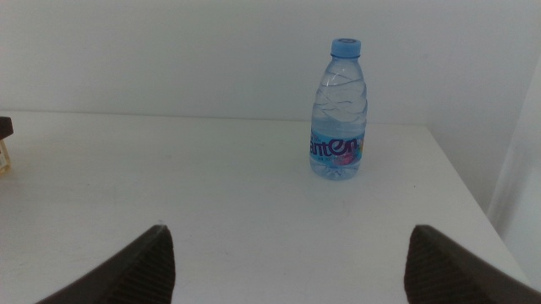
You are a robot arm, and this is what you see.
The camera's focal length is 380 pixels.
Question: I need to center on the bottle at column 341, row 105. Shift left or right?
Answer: right

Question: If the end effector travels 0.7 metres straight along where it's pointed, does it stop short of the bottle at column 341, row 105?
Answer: no

